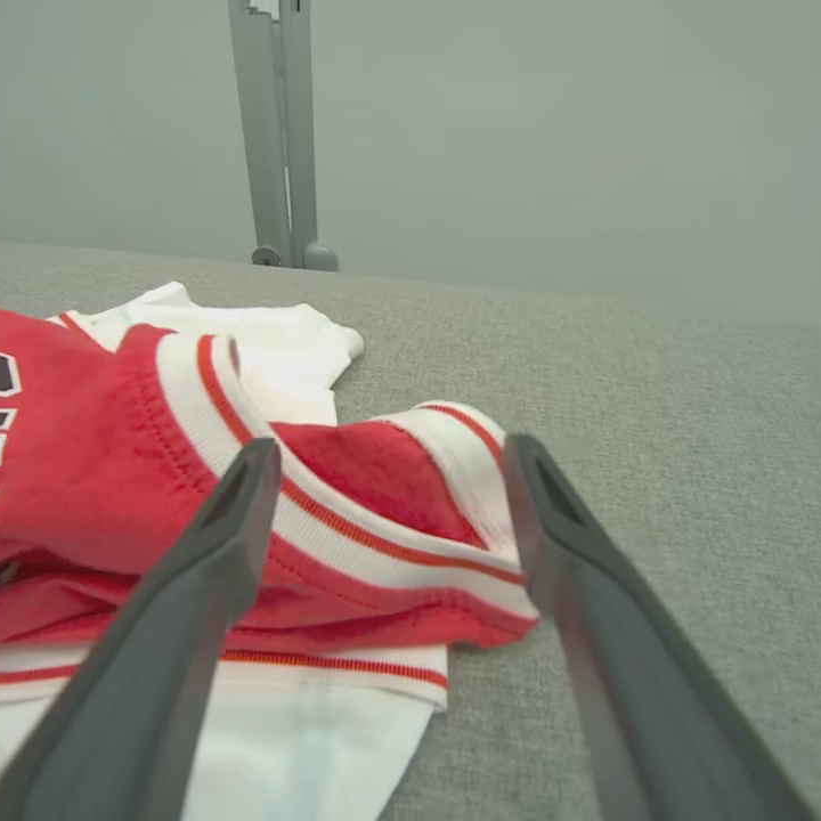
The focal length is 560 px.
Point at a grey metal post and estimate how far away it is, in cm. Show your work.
Pixel: (281, 131)
Endpoints: (243, 139), (314, 132)
Size in the image = √((314 - 243)² + (139 - 132)²) = 71 px
Real size ≈ 7.4 cm
Depth = focal length · real size / size in the image = 560 · 7.4 / 71 = 58.4 cm
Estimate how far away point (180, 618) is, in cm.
7.1
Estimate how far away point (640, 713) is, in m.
0.061
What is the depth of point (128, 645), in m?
0.067
